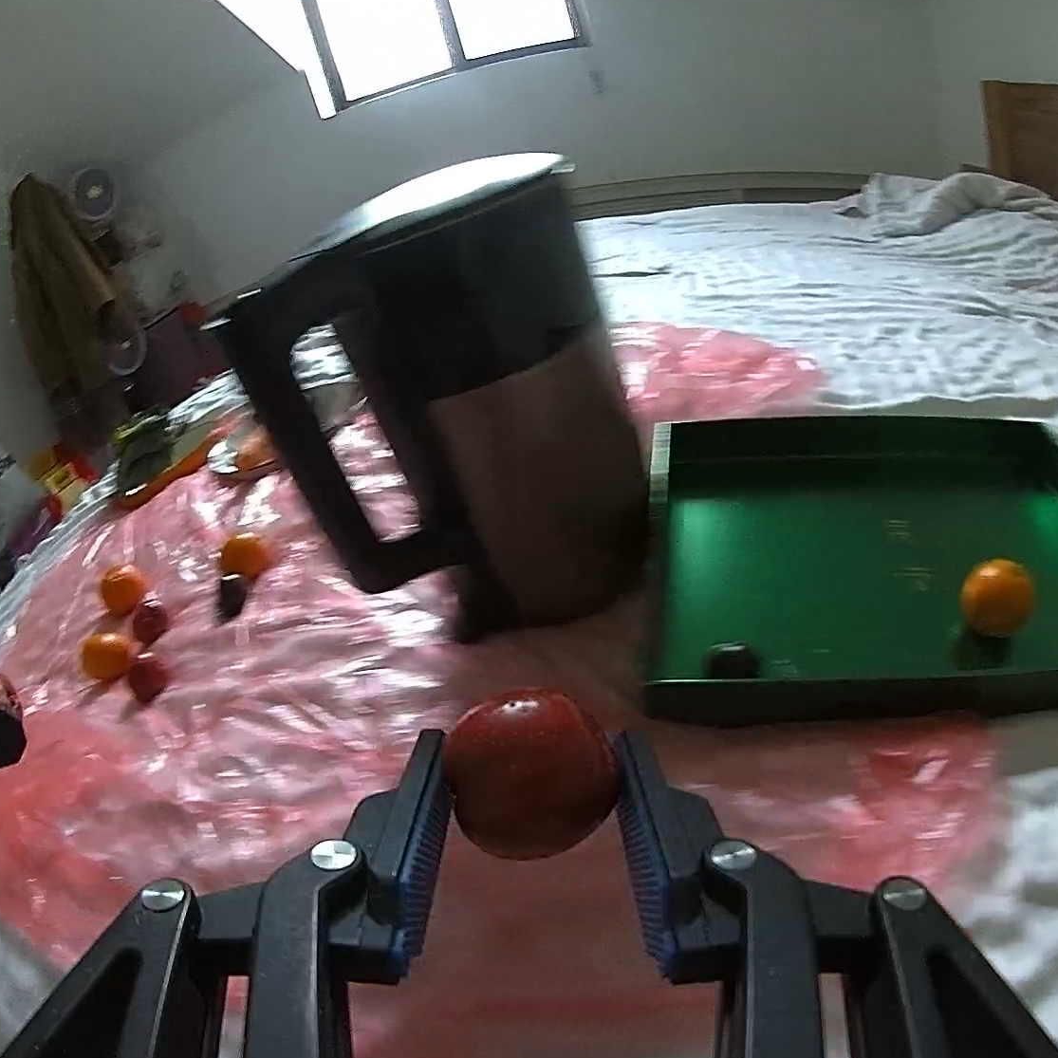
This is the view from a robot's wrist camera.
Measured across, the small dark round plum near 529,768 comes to 0.030 m.
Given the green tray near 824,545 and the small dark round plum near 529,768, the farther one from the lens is the green tray.
